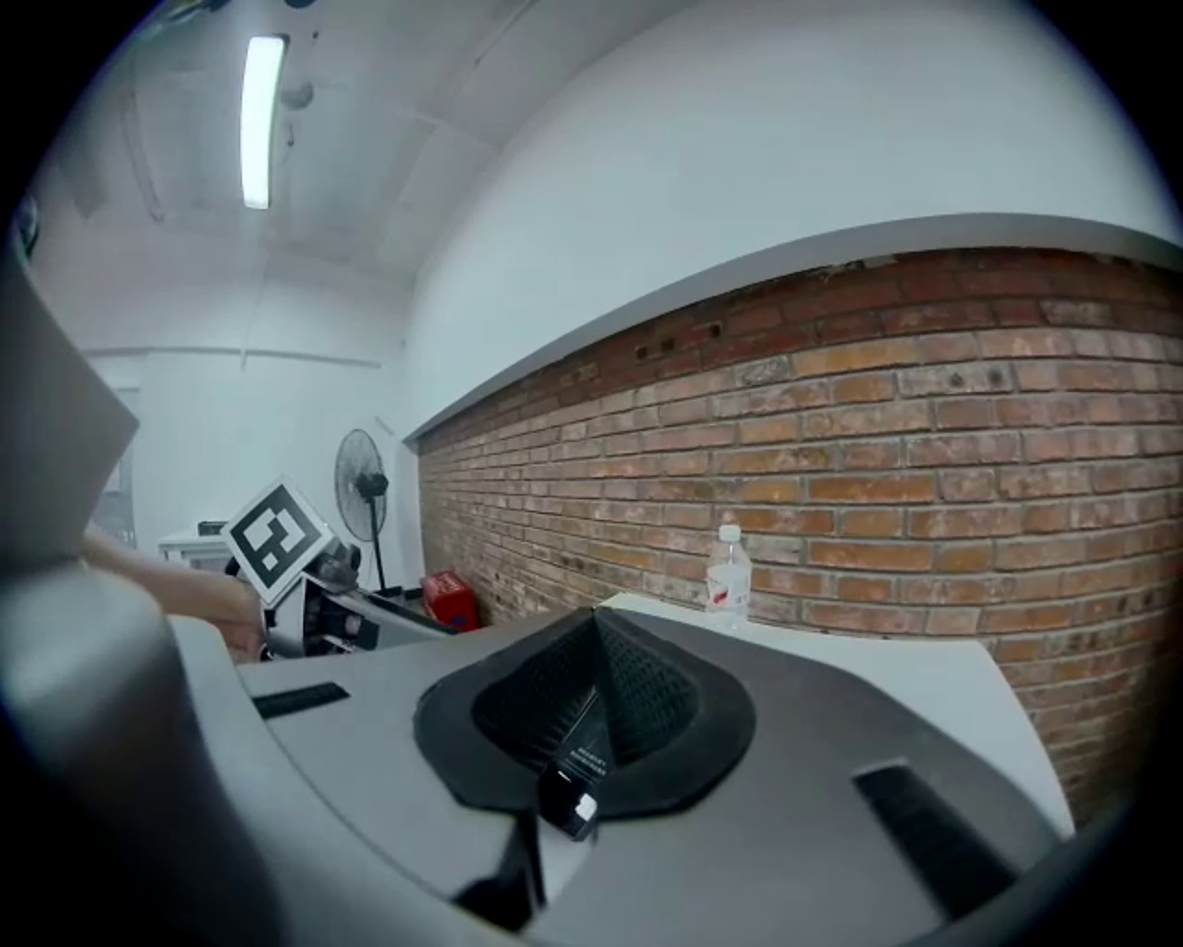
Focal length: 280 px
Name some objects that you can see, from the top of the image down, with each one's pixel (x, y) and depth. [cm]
1. standing electric fan: [361, 481], 168.1 cm
2. clear plastic bottle: [729, 572], 39.1 cm
3. red box: [450, 600], 117.8 cm

